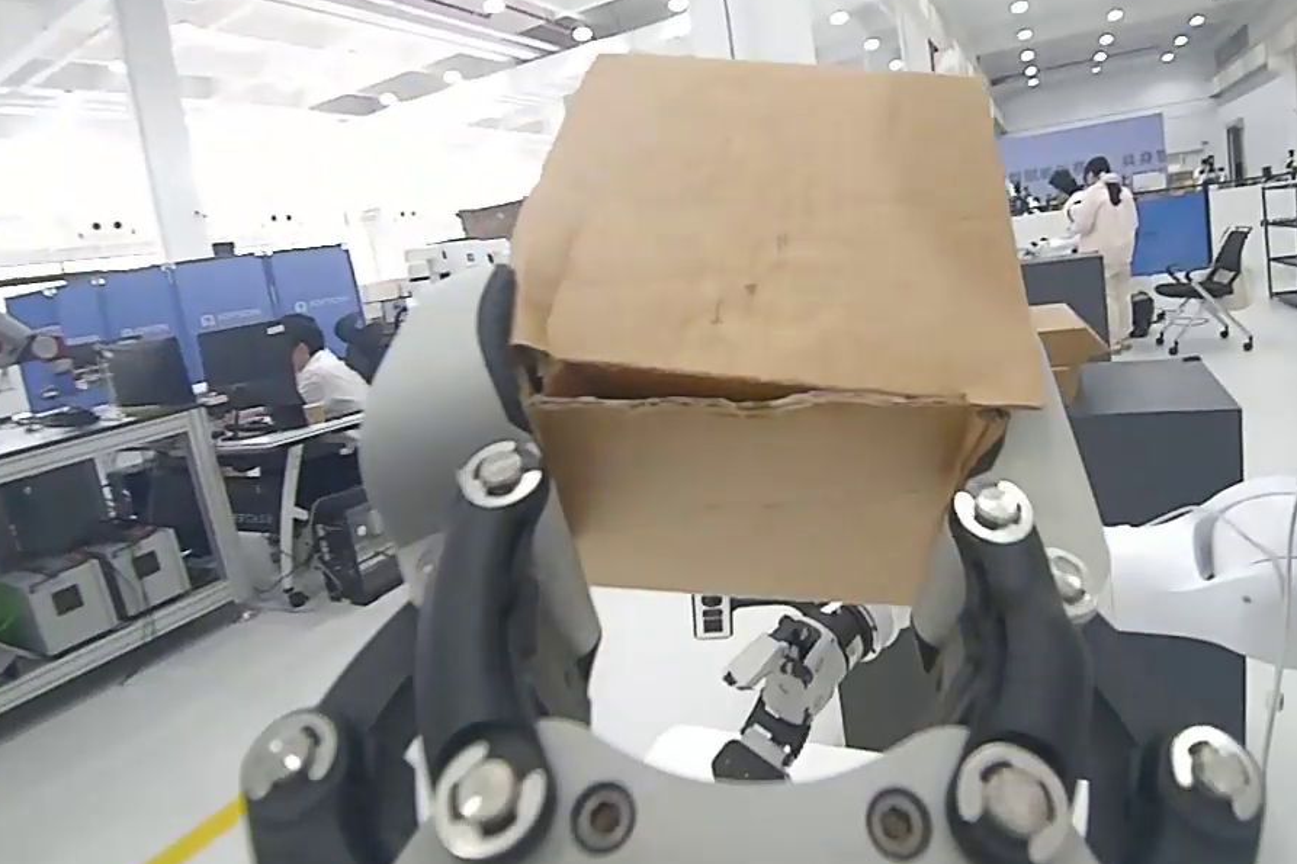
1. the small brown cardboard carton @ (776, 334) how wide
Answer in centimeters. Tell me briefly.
7.4 cm or so.
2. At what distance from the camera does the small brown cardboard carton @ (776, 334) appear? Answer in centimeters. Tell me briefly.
9.9 cm.
